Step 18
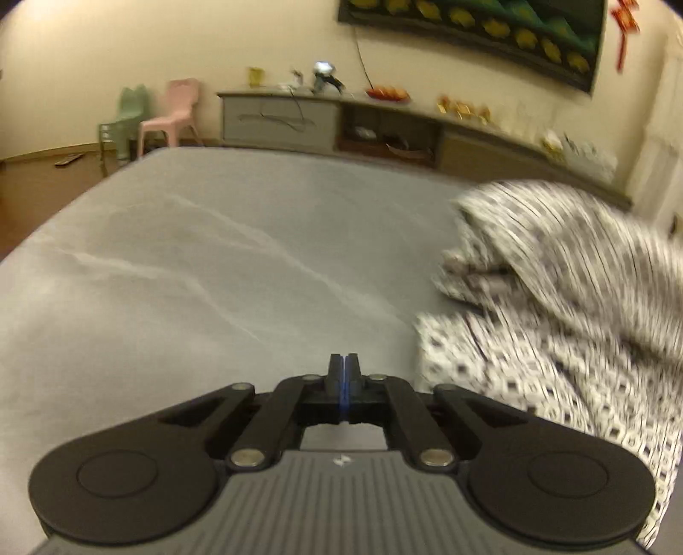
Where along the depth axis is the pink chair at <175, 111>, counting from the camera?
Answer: 1.58 m
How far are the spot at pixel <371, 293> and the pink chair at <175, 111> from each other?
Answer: 2.06 m
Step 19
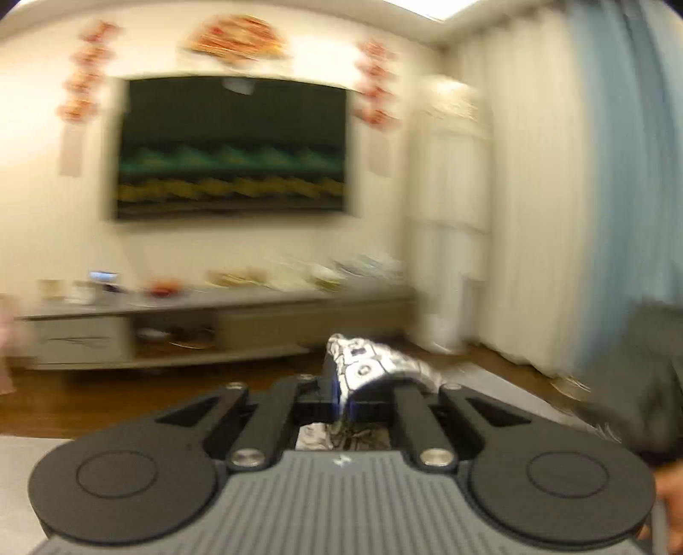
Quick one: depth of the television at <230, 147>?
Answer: 1.47 m
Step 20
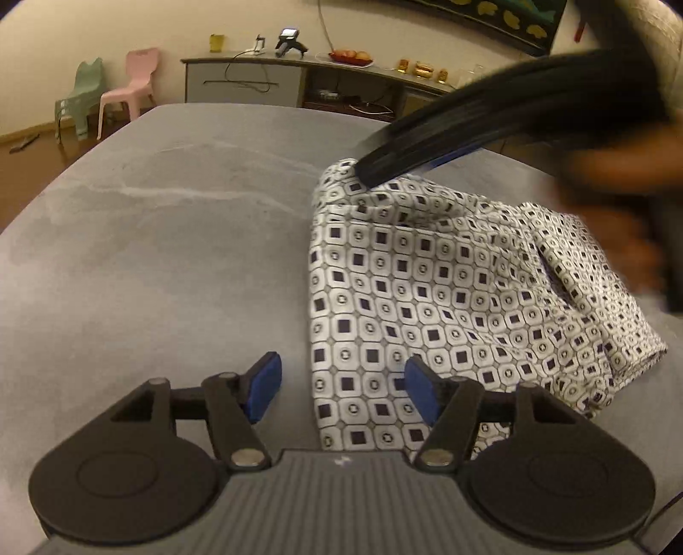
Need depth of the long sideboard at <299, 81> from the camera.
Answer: 1.23 m
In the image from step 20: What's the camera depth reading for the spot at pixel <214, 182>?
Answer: 0.28 m
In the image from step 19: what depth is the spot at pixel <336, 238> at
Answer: 1.94 m
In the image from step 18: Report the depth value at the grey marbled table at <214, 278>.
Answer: 0.24 m
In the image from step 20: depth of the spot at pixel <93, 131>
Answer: 1.36 m
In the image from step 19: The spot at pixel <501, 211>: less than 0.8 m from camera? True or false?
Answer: false
